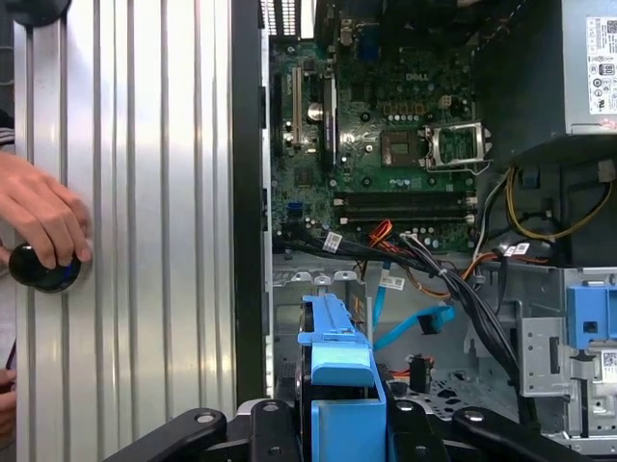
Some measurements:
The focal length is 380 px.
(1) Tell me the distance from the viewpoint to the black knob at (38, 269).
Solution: 39.9 centimeters
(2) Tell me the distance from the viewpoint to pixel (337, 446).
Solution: 10.5 centimeters
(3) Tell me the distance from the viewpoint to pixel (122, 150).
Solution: 45.2 centimeters
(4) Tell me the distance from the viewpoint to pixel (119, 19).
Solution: 45.8 centimeters
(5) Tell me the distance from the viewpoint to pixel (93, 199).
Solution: 45.0 centimeters
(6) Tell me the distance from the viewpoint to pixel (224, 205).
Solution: 45.6 centimeters
